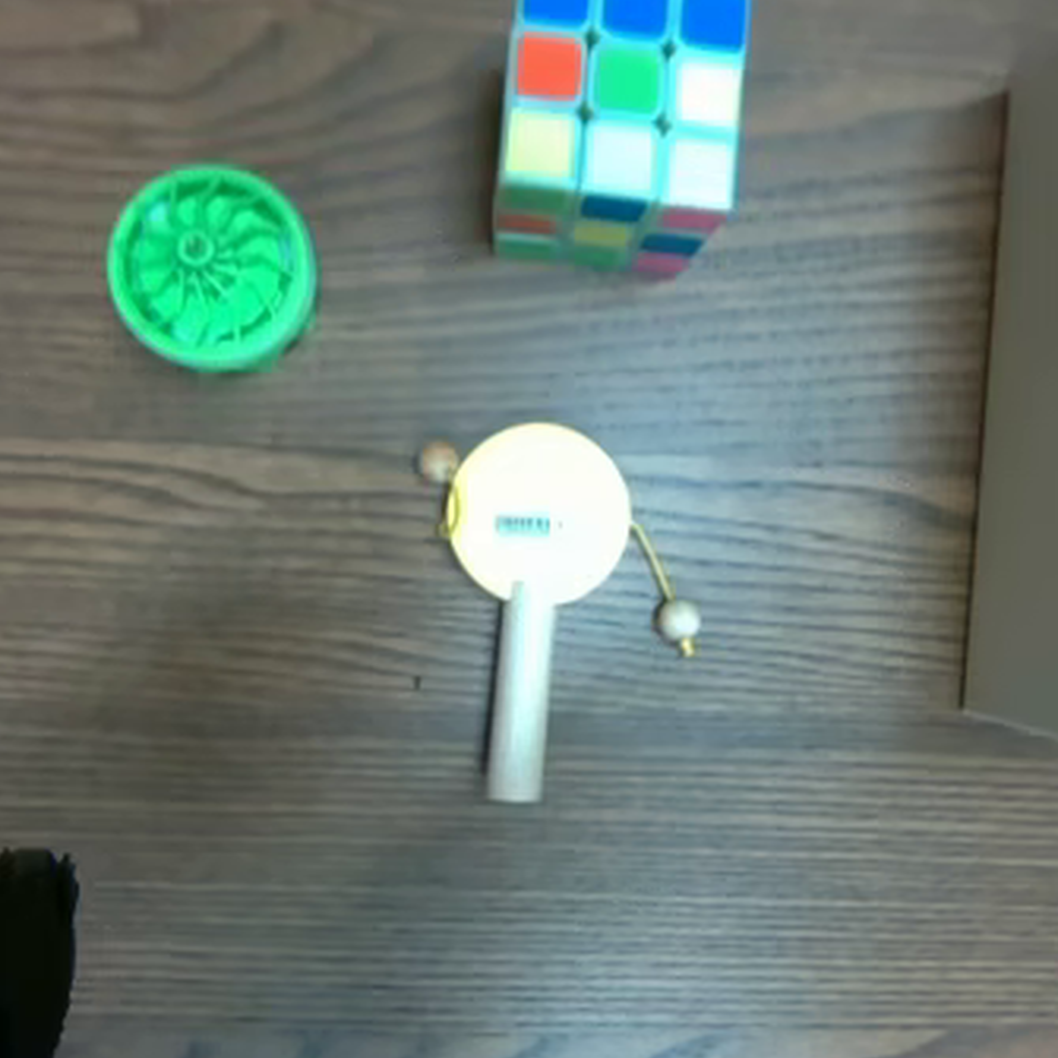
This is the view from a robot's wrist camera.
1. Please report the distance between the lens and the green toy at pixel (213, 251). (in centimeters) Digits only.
26.0
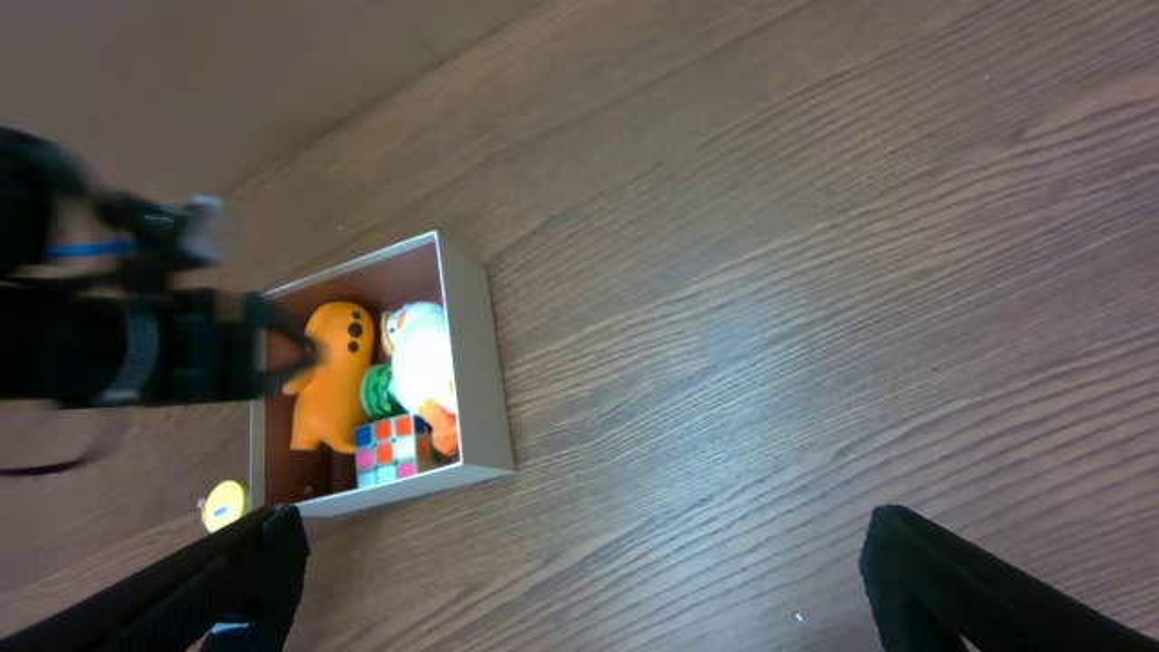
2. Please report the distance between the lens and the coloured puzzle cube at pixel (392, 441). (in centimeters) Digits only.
47.3
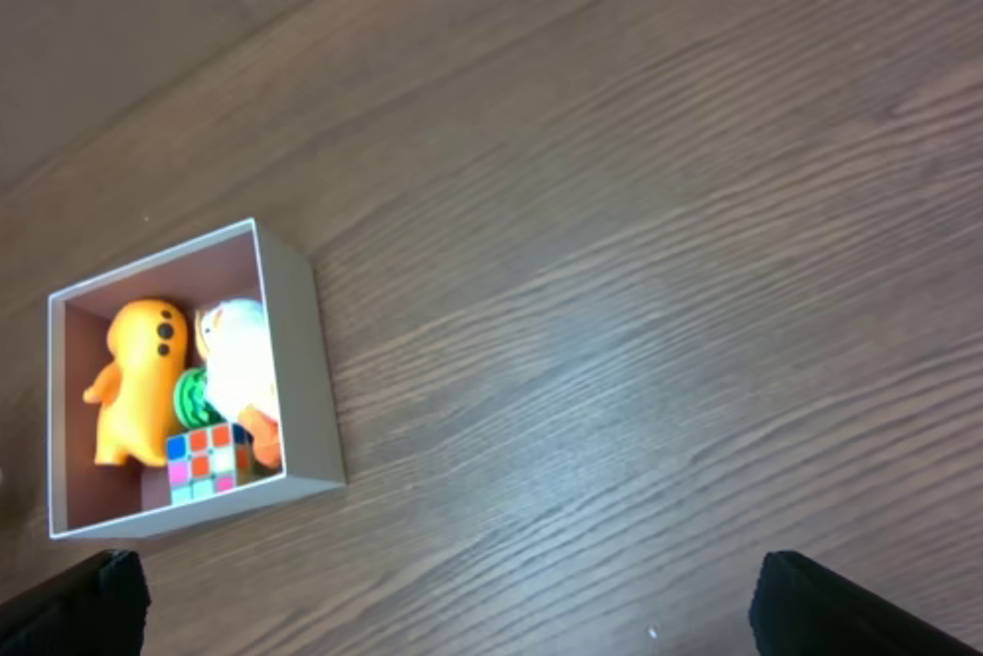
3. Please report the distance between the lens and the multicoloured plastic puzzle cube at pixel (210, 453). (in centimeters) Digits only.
46.5
